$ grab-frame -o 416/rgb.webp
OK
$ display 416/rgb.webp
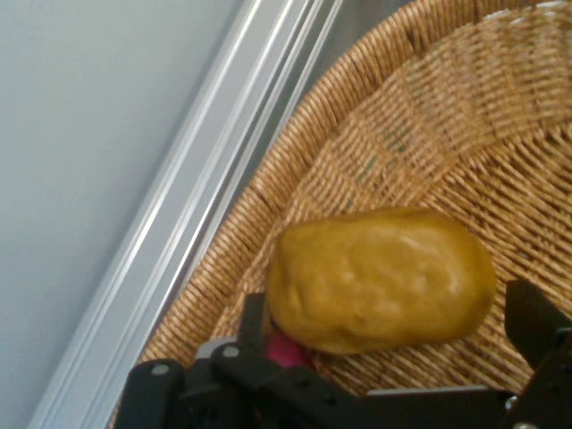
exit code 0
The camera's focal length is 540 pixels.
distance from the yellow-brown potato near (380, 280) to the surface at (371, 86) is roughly 90 millimetres
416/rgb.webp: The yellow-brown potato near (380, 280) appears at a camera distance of 202 millimetres.
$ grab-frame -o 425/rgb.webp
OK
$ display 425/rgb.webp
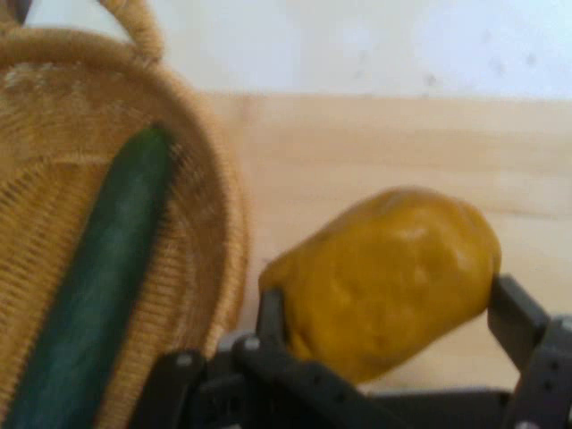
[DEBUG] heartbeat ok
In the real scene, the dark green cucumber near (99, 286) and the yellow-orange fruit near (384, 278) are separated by 158 millimetres, point to point.
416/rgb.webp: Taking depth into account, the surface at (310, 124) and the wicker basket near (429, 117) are 67 millimetres apart.
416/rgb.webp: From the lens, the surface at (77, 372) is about 416 millimetres away.
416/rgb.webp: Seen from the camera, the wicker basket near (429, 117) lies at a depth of 262 millimetres.
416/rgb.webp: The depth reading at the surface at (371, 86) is 240 millimetres.
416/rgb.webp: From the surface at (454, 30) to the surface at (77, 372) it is 355 millimetres.
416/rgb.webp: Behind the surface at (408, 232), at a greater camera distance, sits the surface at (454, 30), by 32 millimetres.
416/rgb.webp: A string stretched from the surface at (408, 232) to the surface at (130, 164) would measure 291 millimetres.
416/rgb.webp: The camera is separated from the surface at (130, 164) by 436 millimetres.
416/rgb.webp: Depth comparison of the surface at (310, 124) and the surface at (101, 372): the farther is the surface at (101, 372).
